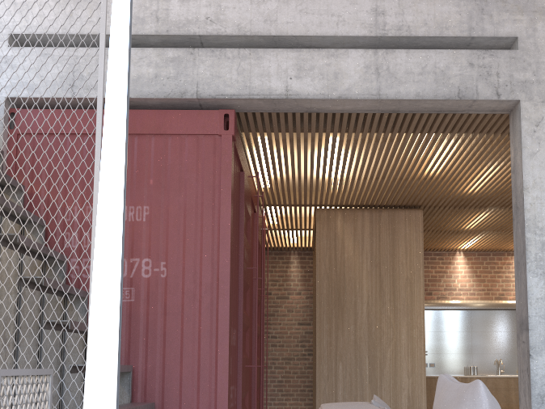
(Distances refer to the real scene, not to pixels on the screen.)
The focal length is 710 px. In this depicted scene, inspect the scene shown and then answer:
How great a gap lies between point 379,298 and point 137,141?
4607mm

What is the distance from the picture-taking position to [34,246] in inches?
204

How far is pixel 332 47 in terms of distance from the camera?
6.39 meters

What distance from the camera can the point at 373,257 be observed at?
9.65 m

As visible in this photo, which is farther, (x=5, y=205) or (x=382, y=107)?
(x=382, y=107)

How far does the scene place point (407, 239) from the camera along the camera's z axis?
9.69m

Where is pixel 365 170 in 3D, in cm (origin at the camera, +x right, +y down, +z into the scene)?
(108, -39, 823)

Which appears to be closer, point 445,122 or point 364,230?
point 445,122

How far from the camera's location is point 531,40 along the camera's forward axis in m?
6.09

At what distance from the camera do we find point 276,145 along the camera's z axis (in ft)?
24.1

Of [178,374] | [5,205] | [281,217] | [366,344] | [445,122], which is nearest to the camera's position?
[5,205]

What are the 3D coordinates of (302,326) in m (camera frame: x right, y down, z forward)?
(0.58, 2.34, 13.40)

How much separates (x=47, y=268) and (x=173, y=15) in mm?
2378

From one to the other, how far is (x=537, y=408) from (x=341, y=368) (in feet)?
13.6

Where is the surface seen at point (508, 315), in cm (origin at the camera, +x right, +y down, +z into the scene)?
(439, 206, 1286)

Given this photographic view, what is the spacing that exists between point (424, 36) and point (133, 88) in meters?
2.49

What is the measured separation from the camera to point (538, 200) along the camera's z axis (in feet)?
19.0

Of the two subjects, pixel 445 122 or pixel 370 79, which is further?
pixel 445 122

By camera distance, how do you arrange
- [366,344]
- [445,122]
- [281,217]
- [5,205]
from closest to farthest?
[5,205], [445,122], [366,344], [281,217]

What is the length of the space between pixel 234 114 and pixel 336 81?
91 cm

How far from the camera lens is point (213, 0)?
20.7 feet

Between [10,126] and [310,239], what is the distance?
6998 millimetres

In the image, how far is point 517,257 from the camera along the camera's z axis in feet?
19.4
